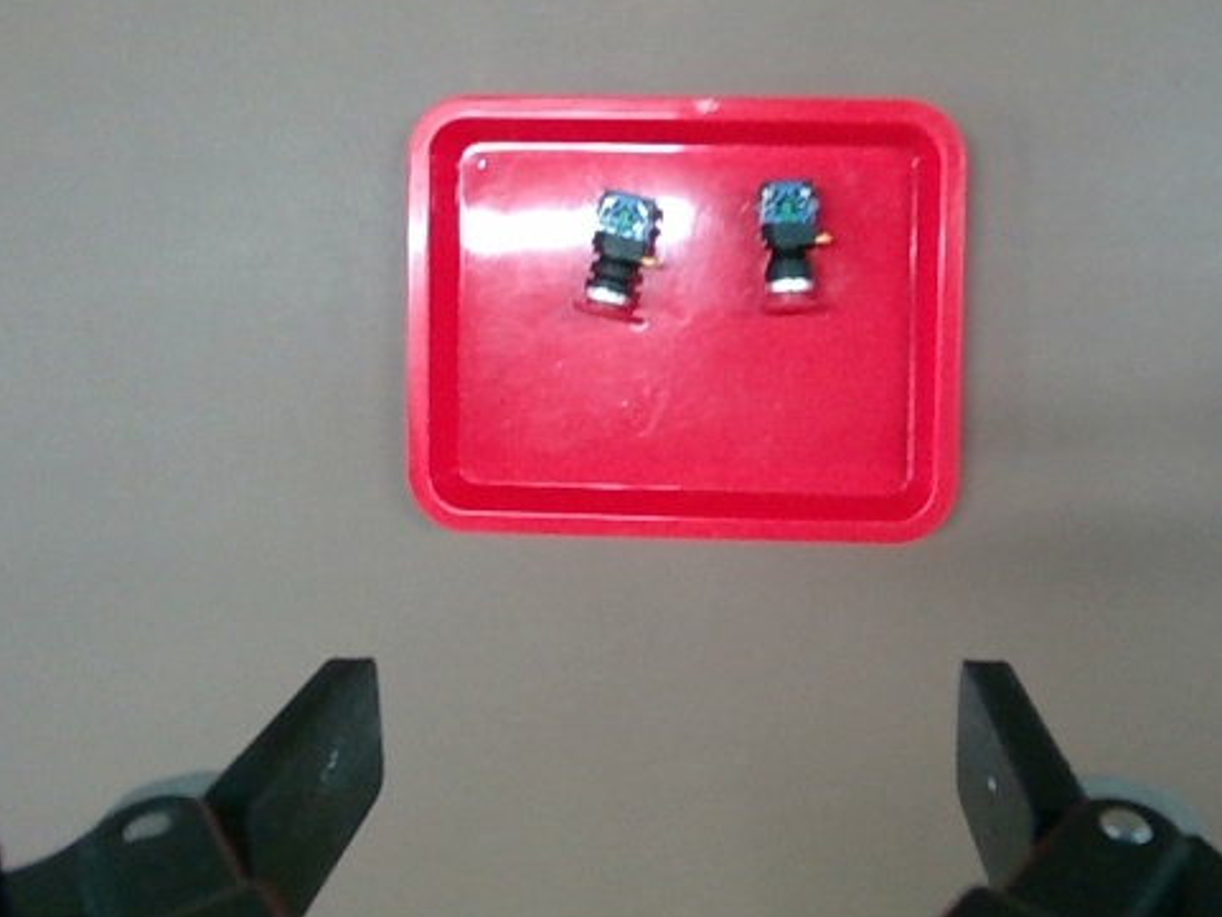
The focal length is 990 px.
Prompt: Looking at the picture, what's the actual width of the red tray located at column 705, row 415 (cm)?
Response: Best guess: 33.5 centimeters.

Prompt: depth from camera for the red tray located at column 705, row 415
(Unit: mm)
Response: Roughly 623 millimeters from the viewpoint.

